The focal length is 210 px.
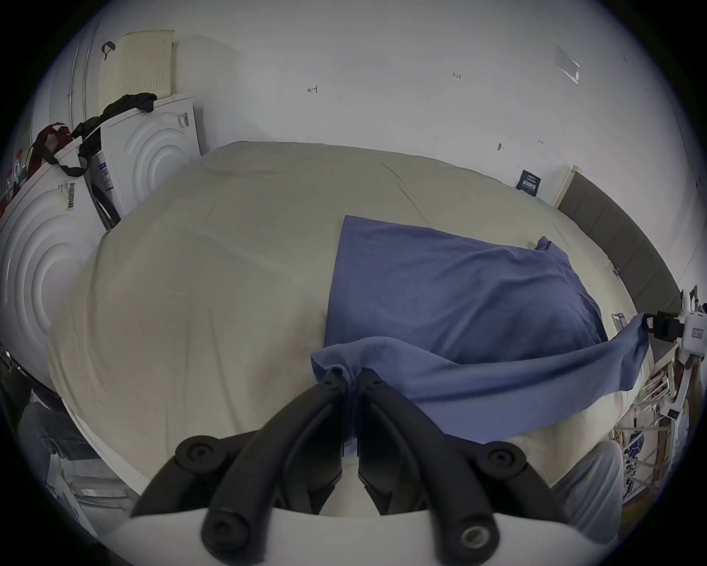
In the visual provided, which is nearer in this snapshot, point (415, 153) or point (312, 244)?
point (312, 244)

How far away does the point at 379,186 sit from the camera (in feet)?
1.568

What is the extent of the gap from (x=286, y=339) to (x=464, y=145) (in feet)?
3.741

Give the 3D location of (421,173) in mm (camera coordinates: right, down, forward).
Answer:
(226, -373, 617)

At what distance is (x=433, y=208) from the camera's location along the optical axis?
43.8cm

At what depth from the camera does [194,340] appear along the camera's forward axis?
18.7 cm

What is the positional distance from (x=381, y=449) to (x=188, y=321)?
0.253 meters

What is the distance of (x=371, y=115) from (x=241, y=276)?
3.056 ft

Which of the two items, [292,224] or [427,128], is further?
[427,128]

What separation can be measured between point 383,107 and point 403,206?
696mm

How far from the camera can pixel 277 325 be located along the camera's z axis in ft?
0.707

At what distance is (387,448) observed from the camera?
0.200 feet

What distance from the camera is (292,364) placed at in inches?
7.54

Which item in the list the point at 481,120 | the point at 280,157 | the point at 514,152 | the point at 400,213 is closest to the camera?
the point at 400,213

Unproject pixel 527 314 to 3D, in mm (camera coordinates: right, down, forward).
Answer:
(272, 49, 253)

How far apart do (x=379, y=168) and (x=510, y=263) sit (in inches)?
18.04

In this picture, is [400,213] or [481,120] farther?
[481,120]

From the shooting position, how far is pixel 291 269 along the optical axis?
0.269 meters

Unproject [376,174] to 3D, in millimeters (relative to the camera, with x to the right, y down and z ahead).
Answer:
(64, -310, 538)

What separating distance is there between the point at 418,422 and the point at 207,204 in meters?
0.514

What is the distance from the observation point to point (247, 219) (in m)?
0.336

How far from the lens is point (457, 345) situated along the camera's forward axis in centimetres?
21.9

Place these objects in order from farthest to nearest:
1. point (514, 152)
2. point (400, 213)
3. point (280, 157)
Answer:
point (514, 152) > point (280, 157) > point (400, 213)
